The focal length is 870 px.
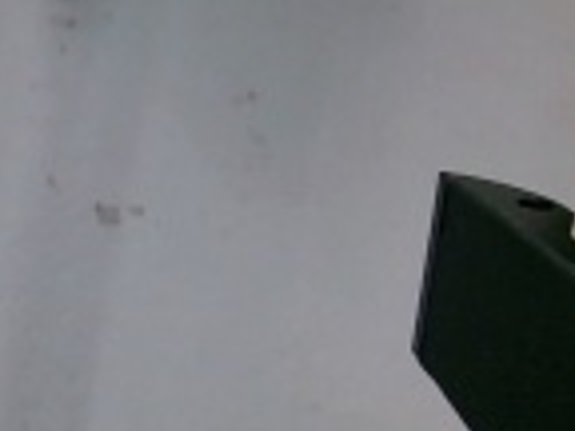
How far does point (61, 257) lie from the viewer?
0.27 metres

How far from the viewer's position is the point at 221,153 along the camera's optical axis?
0.940 ft

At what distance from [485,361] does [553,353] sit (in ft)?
0.04

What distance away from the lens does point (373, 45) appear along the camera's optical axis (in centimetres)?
29.9

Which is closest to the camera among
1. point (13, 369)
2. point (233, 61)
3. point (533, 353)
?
point (533, 353)

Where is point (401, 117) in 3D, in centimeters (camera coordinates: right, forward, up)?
(3.5, 29.9, 3.2)

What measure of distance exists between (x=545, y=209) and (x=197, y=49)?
19.6cm

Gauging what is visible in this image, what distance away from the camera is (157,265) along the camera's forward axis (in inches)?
11.04

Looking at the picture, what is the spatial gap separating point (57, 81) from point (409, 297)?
5.26 inches

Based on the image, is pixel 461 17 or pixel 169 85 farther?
pixel 461 17

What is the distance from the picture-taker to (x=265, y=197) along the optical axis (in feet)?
0.95

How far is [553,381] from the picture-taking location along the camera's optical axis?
0.09 meters

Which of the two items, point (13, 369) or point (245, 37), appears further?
point (245, 37)

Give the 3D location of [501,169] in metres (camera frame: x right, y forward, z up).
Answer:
(0.066, 0.305, 0.015)

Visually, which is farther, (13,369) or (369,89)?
(369,89)

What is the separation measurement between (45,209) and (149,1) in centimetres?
7.7

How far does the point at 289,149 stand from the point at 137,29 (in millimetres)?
63

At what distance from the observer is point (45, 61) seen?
276 mm

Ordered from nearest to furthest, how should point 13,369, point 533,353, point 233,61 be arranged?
point 533,353, point 13,369, point 233,61

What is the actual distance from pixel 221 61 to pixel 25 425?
0.14m

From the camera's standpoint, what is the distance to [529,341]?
97 mm

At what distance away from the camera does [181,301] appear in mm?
281

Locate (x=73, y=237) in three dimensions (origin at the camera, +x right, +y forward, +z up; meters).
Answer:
(-0.069, 0.275, -0.007)
